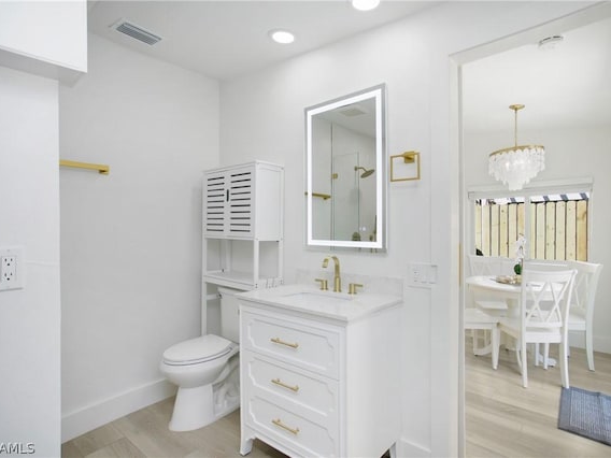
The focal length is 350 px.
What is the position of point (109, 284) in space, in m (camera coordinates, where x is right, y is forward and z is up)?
(-1.32, 2.34, -0.37)

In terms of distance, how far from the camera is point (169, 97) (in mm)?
2658

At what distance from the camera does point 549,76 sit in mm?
2770

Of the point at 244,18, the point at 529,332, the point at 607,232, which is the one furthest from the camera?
the point at 607,232

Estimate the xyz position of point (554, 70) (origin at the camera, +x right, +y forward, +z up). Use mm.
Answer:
(1882, 2666, 1200)

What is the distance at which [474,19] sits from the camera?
1728 mm

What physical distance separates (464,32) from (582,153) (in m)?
3.25

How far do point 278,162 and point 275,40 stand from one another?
2.62 ft

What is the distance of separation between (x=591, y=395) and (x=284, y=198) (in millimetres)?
2853

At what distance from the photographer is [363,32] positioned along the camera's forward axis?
83.5 inches

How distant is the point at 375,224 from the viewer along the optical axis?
2059mm

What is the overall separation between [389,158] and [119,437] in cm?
233

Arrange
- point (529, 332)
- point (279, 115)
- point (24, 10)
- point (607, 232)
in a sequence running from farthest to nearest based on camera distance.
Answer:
point (607, 232) > point (529, 332) > point (279, 115) > point (24, 10)

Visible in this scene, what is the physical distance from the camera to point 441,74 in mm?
1827

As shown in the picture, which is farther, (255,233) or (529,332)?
(529,332)

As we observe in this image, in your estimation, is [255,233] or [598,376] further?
[598,376]

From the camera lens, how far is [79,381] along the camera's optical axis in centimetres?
219

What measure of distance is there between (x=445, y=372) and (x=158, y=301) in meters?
2.00

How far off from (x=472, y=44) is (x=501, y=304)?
304 centimetres

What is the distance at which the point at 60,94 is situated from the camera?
2.09 m

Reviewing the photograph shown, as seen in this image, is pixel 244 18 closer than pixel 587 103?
Yes

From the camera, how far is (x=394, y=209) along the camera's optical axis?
2.00m

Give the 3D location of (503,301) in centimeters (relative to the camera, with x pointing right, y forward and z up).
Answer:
(229, 407, -84)
